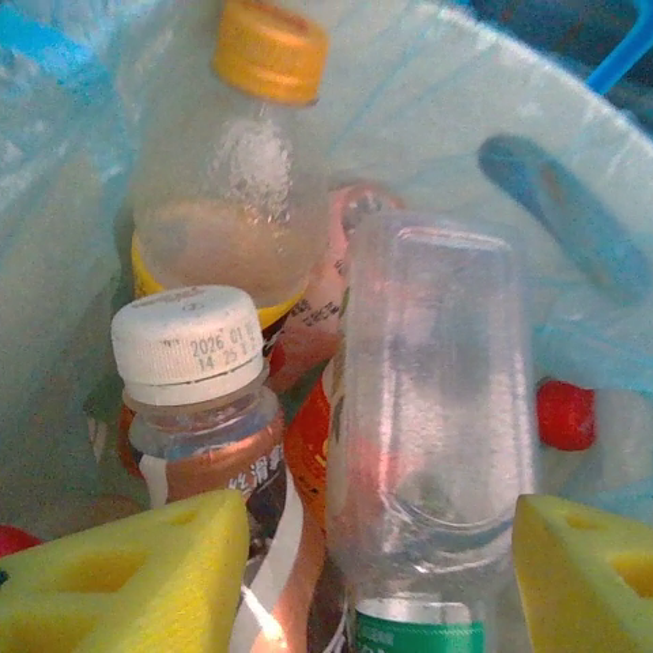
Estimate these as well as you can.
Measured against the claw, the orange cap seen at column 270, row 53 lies left.
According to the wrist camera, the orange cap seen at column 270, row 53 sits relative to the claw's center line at 7.4 cm up.
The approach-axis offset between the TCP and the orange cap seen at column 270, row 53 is 8.4 cm.
